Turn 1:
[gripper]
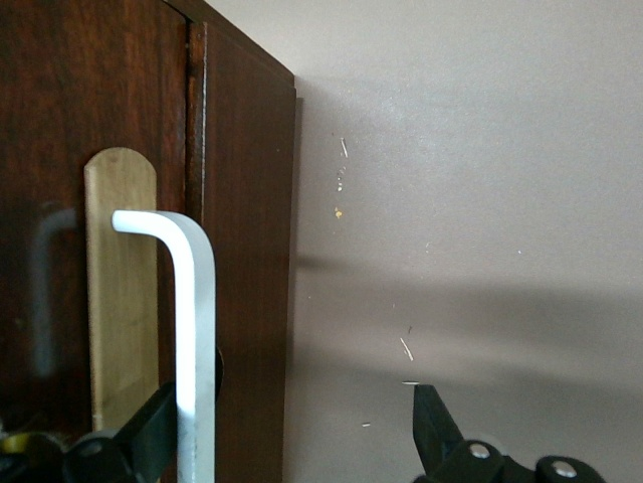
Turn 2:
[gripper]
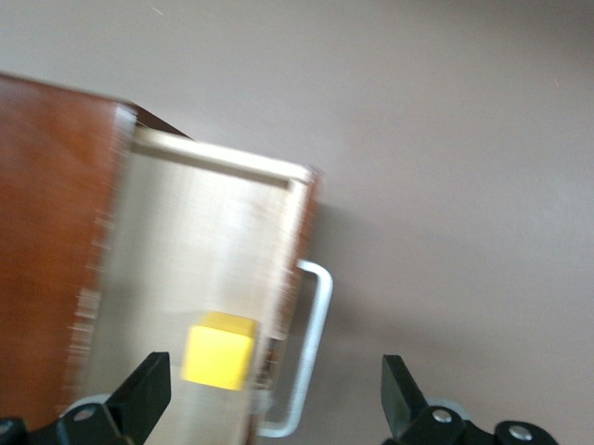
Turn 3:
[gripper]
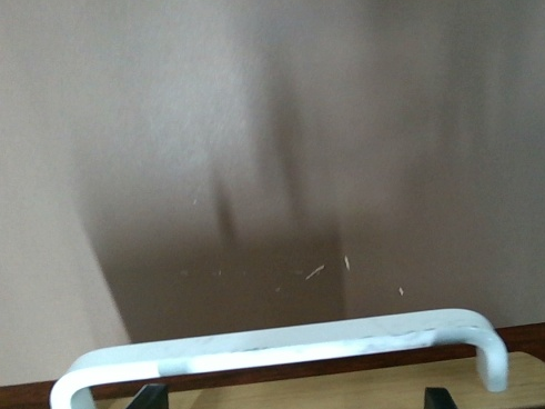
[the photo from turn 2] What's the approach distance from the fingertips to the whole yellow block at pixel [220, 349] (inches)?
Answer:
5.4
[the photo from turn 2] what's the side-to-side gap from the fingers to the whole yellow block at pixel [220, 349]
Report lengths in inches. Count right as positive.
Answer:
-2.3
